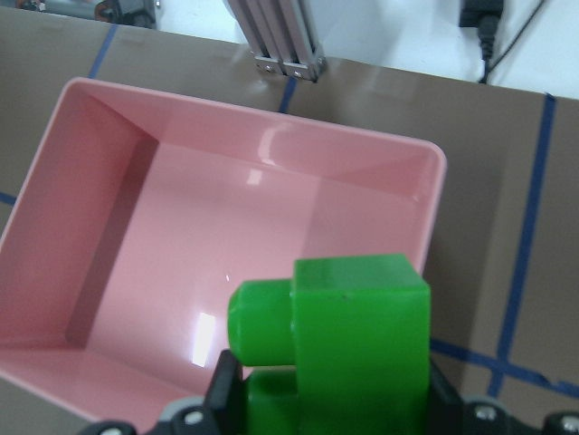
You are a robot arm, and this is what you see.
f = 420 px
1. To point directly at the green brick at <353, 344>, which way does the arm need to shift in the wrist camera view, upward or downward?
Up.
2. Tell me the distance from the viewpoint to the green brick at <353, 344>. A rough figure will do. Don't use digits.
Twelve centimetres.
